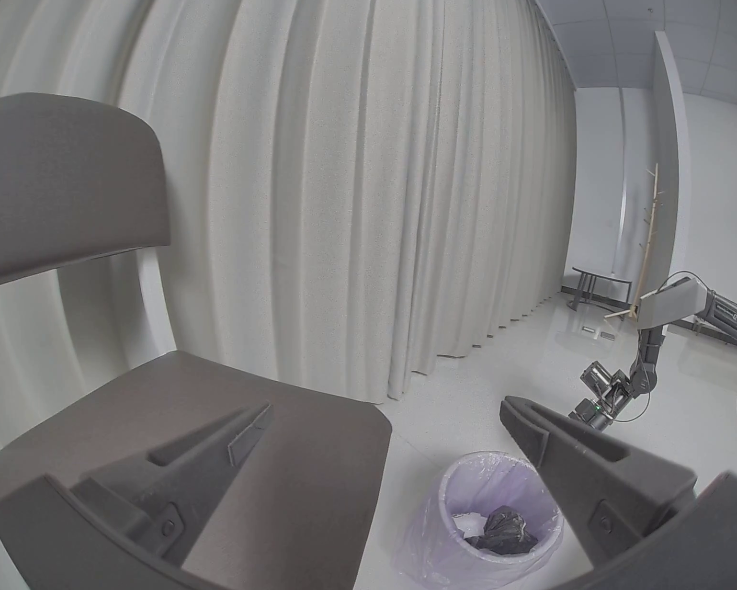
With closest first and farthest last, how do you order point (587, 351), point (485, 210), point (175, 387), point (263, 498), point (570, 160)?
point (263, 498) → point (175, 387) → point (485, 210) → point (587, 351) → point (570, 160)

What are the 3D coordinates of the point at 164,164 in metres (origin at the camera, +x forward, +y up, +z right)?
(0.322, 0.219, -0.356)

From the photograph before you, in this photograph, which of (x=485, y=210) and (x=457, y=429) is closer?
(x=457, y=429)

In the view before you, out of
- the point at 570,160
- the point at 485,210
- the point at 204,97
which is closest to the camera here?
the point at 204,97

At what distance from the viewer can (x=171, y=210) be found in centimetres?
36.1

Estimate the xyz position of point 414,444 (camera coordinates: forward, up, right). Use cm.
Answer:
(71.7, -47.7, 14.4)

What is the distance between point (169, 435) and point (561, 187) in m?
2.738

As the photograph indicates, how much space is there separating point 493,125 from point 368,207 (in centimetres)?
77.3

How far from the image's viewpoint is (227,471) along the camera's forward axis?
0.066m

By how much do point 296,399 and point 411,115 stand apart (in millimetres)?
747

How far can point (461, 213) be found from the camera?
0.939 metres

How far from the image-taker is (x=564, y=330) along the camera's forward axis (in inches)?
62.27

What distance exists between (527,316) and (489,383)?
44.33 inches

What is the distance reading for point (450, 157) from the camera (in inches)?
31.17

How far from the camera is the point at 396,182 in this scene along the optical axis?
2.120 feet

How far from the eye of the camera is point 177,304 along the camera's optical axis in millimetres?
419

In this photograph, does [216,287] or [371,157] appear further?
[371,157]

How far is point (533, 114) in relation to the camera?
114.4cm

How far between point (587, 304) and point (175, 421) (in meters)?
3.290

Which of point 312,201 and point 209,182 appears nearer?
point 209,182

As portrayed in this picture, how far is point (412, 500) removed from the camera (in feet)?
1.755

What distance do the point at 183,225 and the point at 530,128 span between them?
1788 mm

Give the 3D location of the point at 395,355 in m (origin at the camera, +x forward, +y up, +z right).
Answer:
(0.824, -0.205, 0.091)
